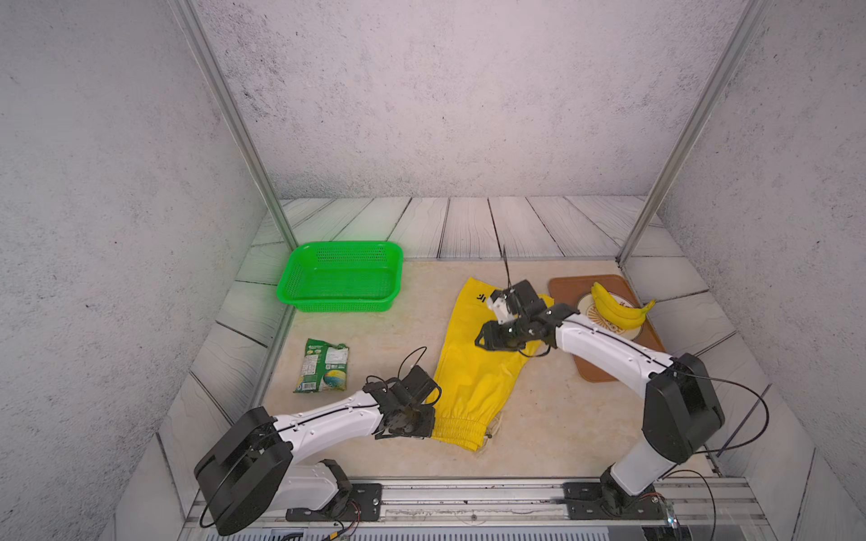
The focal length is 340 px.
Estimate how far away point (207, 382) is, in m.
0.780
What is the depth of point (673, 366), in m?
0.484
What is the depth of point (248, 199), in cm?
96.4
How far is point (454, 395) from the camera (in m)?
0.878
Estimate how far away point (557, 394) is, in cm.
90.7
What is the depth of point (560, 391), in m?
0.925
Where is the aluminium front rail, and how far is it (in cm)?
(452, 511), 73.5 cm
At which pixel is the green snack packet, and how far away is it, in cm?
(325, 366), 93.6 cm
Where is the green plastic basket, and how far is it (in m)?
(315, 276), 1.180 m
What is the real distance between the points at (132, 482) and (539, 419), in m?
0.834
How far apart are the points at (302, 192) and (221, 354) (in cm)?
52.3
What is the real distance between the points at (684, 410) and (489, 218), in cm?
80.7
